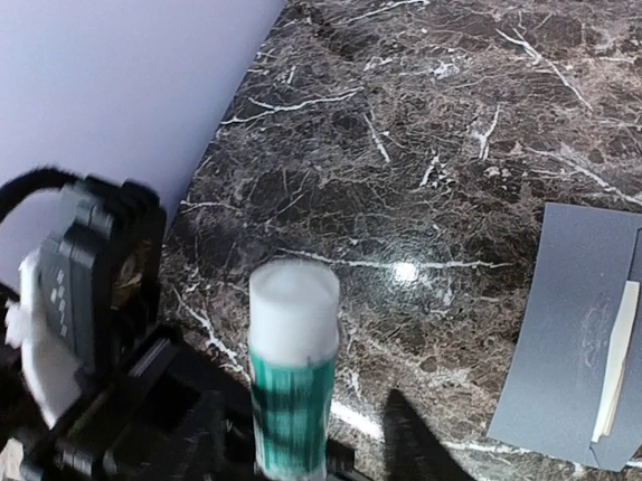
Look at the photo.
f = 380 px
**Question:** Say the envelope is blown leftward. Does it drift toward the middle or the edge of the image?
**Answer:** The middle.

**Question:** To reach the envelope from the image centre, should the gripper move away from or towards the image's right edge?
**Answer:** Towards.

